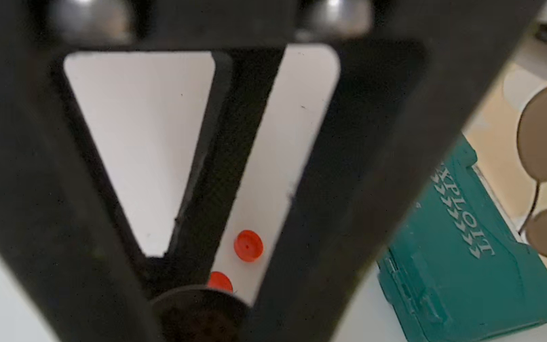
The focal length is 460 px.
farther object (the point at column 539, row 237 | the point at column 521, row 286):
the point at column 539, row 237
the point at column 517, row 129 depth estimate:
0.70 metres
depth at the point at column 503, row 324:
0.46 metres
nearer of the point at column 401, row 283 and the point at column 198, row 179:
the point at column 198, row 179
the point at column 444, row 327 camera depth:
0.43 metres
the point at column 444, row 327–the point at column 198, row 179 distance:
0.39 metres
